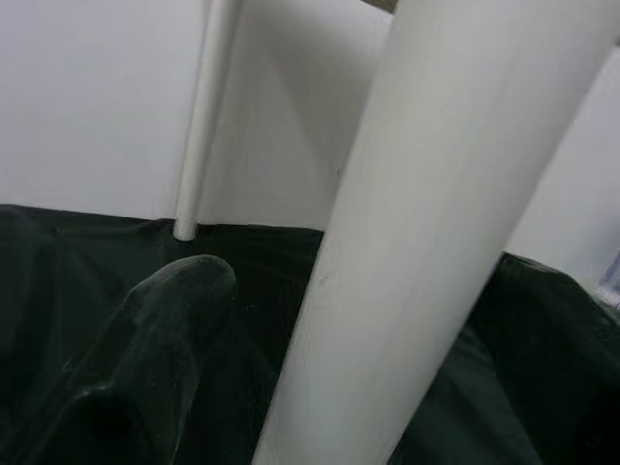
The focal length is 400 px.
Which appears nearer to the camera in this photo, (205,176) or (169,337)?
(169,337)

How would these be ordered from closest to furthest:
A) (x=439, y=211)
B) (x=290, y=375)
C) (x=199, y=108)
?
(x=439, y=211) → (x=290, y=375) → (x=199, y=108)

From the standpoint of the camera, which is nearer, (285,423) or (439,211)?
(439,211)

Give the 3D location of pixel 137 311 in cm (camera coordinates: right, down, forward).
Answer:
(-2.9, 1.3, 6.5)

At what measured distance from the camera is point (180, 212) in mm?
545

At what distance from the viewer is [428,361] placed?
0.076 metres

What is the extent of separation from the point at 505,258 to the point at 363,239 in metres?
0.032

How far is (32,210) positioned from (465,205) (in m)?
0.558

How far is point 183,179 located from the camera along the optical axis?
54.1 cm

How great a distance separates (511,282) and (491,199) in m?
0.022

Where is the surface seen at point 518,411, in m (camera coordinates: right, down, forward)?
(0.039, 0.034, 0.074)

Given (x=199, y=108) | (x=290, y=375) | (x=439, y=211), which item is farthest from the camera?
(x=199, y=108)

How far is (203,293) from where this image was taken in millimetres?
78

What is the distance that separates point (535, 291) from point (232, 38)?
455 millimetres

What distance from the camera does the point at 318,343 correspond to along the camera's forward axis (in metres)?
0.078

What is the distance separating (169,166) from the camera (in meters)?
0.589

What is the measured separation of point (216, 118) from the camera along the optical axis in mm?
497

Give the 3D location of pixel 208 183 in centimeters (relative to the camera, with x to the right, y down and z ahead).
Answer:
(-15.0, -6.7, 55.6)

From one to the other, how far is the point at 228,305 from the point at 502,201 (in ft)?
0.206

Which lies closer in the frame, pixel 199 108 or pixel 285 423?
pixel 285 423

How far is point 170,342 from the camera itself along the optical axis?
0.066m

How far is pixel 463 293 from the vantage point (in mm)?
70
